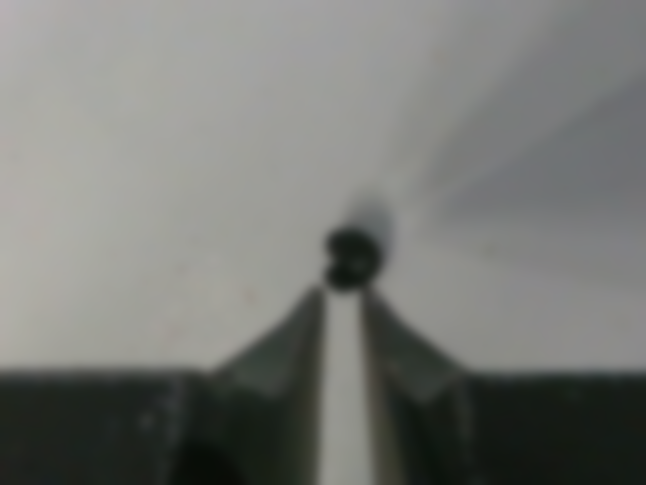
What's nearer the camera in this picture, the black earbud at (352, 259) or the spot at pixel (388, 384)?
The spot at pixel (388, 384) is the nearer one.
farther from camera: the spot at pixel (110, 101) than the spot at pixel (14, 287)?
Nope.
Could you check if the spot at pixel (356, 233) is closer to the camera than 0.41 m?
Yep.
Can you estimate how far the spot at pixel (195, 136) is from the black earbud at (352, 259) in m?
They're about 0.088 m apart.
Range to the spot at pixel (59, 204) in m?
About 0.231 m from the camera.
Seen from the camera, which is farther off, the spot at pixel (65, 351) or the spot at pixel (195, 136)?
The spot at pixel (65, 351) is the more distant one.
